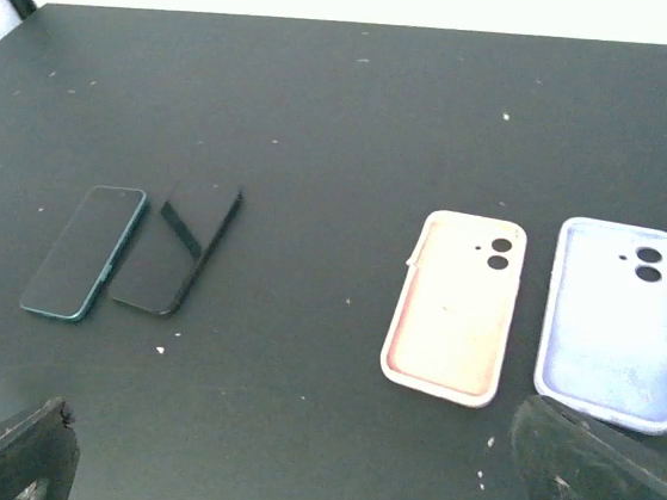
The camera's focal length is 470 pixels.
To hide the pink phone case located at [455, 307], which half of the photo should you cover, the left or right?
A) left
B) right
B)
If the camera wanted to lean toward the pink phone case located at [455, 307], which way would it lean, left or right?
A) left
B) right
B)
